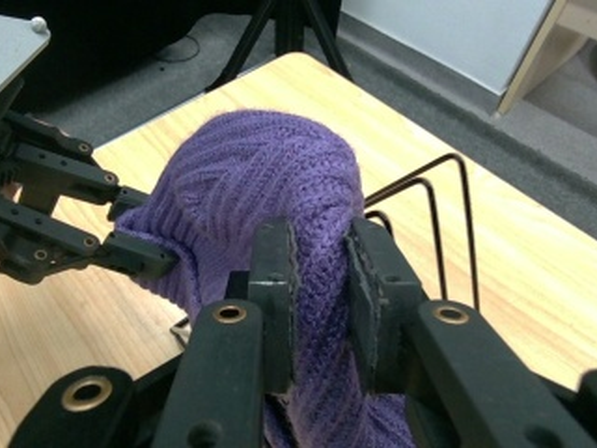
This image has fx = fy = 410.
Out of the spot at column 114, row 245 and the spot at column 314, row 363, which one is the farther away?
The spot at column 114, row 245.
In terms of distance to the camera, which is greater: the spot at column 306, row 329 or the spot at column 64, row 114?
The spot at column 64, row 114.
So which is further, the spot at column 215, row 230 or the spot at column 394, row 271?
The spot at column 215, row 230.
